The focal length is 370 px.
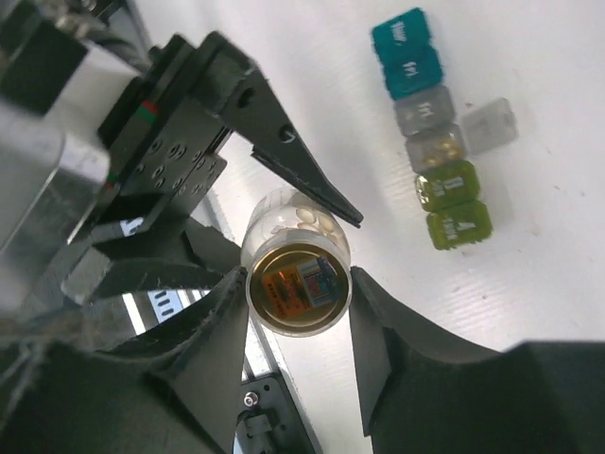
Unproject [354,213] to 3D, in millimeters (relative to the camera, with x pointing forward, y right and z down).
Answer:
(192, 26, -9)

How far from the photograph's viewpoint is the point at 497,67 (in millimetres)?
268

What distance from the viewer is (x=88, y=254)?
0.389 feet

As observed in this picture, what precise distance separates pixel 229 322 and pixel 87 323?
41.9 centimetres

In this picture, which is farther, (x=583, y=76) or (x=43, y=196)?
(x=583, y=76)

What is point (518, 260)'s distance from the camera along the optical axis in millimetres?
272

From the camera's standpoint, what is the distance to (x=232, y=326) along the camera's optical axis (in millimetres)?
106

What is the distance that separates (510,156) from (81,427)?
0.299 m

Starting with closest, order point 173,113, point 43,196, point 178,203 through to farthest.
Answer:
point 43,196 → point 173,113 → point 178,203

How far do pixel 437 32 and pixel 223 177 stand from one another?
0.219 metres

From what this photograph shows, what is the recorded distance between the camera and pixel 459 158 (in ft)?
0.859

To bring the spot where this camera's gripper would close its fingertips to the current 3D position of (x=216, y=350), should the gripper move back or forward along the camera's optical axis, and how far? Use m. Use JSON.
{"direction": "back", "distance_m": 0.061}

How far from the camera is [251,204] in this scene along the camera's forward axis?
0.345 meters

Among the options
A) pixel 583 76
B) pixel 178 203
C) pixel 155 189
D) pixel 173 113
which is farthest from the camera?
pixel 583 76

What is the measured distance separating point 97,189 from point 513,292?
0.948 ft

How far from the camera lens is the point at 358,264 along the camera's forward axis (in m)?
0.315

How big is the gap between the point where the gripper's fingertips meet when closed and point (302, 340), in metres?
0.206

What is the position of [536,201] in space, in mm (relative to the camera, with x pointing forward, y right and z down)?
(265, 169, -20)

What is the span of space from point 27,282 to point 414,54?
271 mm

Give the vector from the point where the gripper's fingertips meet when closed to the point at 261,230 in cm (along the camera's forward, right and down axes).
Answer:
(0.3, -1.6, -1.7)

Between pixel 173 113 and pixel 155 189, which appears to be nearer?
pixel 173 113

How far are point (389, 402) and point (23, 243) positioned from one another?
81 mm

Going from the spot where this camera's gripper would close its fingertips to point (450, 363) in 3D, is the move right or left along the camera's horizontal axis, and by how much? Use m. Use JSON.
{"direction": "right", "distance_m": 0.021}

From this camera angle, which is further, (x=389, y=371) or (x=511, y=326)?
(x=511, y=326)

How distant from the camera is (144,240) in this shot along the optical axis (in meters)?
0.143

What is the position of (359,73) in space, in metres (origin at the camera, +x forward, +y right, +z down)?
(0.302, 0.046, -0.129)

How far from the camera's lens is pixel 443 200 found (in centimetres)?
26.5
